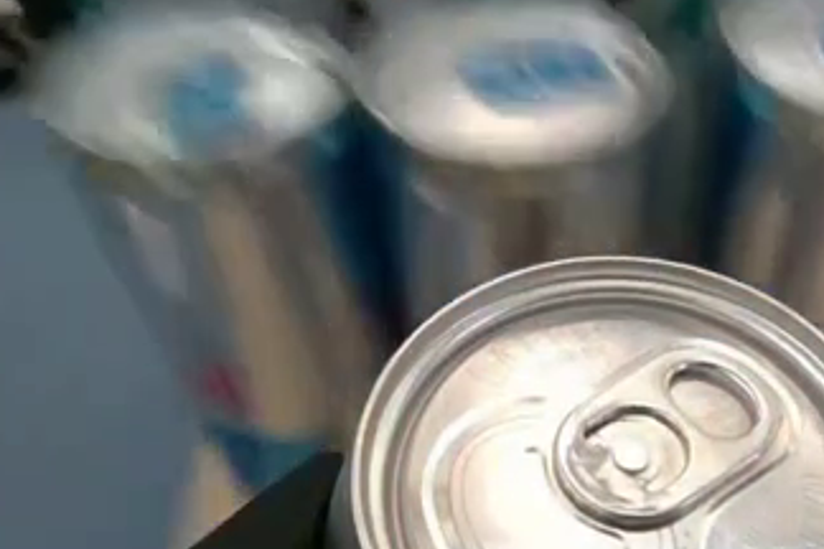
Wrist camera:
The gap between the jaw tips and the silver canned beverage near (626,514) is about 2.9 centimeters.
